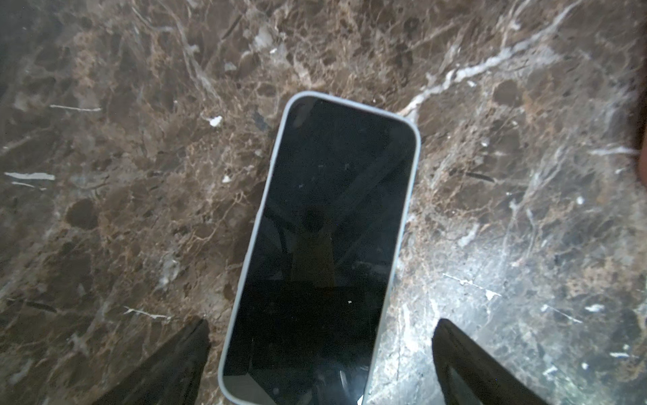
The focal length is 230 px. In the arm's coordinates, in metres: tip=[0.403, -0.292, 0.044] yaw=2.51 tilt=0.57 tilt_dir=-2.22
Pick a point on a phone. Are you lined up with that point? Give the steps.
Phone: pixel (329, 225)
Where the gripper would land: (318, 312)
Offset right in the image ≈ 0.006 m
Offset up in the image ≈ 0.042 m
Image right, in the arm's axes = (cos(yaw), sin(yaw)) = (cos(2.51), sin(2.51)) = (-0.807, 0.590)
Image up, in the arm's axes = (-sin(yaw), cos(yaw)) = (-0.590, -0.807)
Move = offset right * image right + offset up * image up = 0.006 * (-0.807, 0.590) + 0.042 * (-0.590, -0.807) = (-0.030, -0.030) m
New position = tip + move = (0.403, -0.292) + (-0.030, -0.030) = (0.373, -0.322) m
Length of the move = sqrt((-0.030)^2 + (-0.030)^2) = 0.042 m
Lined up (within 0.02 m)? 0.042 >= 0.02, so no
